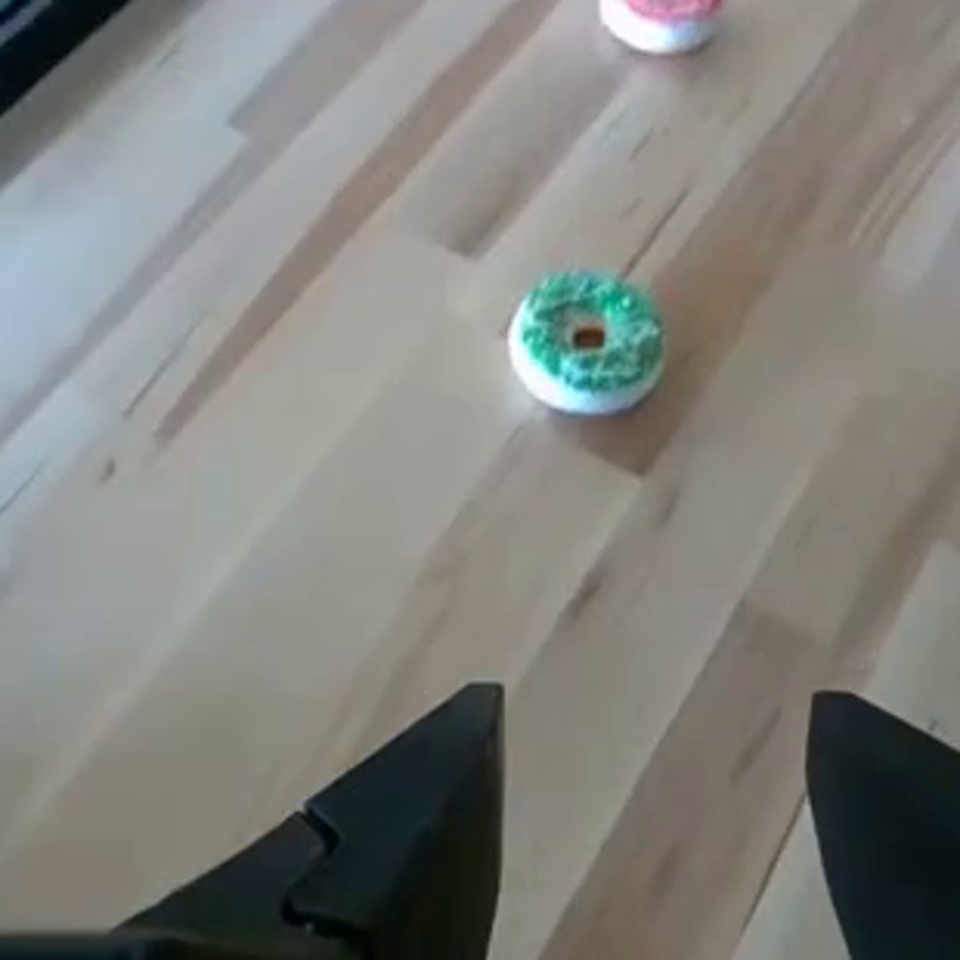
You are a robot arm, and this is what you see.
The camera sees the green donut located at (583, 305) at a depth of 12.9 inches.
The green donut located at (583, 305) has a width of 1.8 inches.
